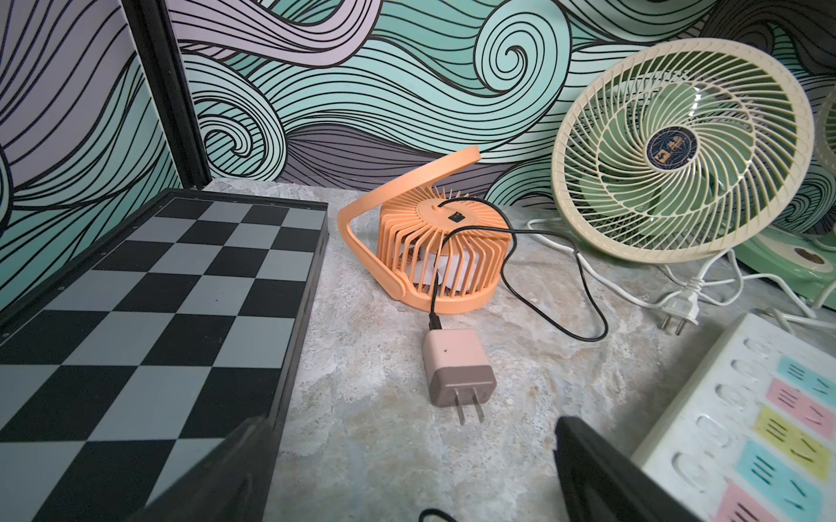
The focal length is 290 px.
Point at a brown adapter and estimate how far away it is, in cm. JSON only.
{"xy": [456, 375], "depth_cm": 19.0}
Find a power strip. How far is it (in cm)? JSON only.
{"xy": [746, 429], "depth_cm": 17.9}
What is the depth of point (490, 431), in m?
0.189
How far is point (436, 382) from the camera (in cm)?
19.2
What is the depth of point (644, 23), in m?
0.388
